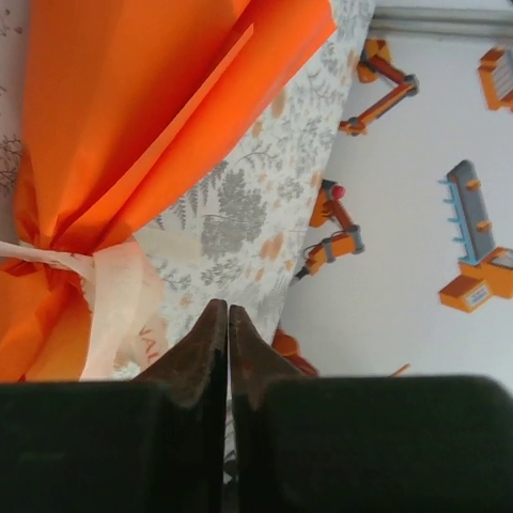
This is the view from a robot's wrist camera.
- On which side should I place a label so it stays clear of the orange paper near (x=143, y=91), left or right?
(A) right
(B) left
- A
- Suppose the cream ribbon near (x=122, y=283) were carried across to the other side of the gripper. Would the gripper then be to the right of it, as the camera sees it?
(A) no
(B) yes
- A
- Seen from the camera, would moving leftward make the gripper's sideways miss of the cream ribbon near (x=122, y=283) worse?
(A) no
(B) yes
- A
